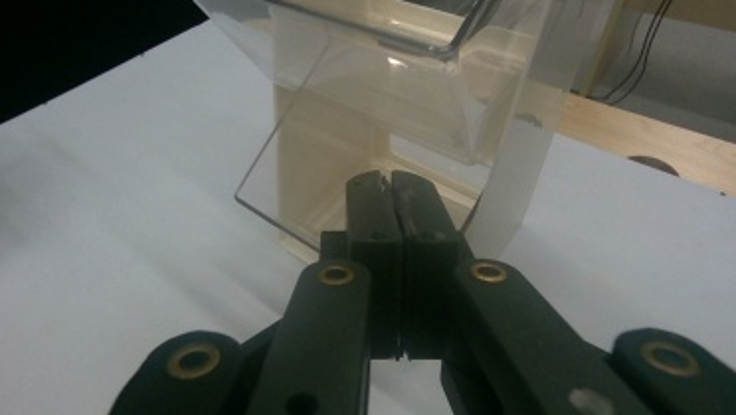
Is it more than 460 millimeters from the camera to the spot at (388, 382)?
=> No
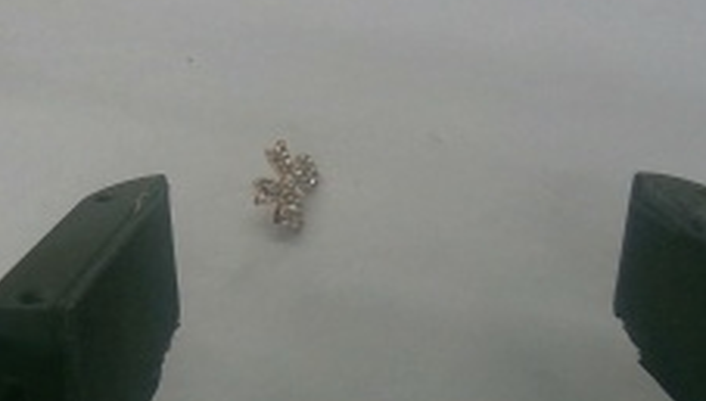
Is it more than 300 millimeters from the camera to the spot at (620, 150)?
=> No
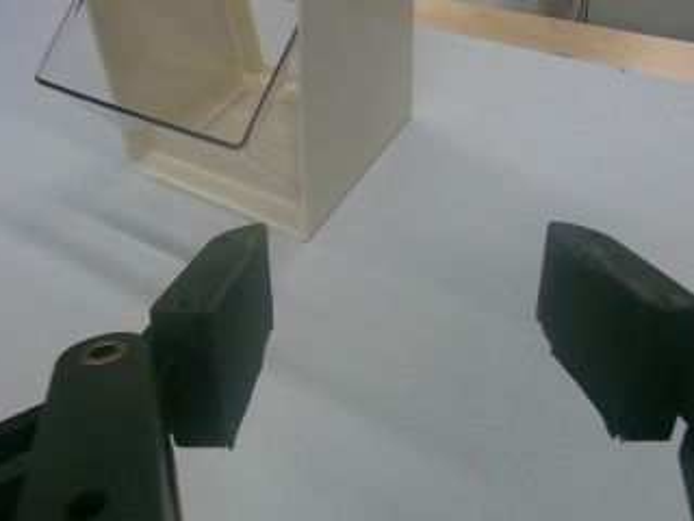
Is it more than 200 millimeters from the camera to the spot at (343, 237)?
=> Yes
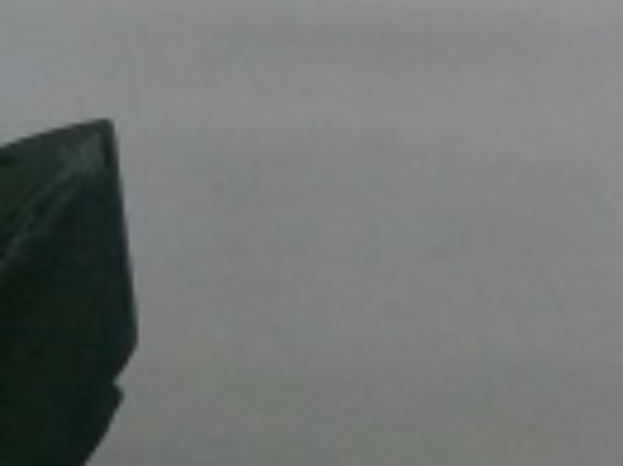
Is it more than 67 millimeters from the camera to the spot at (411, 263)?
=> Yes
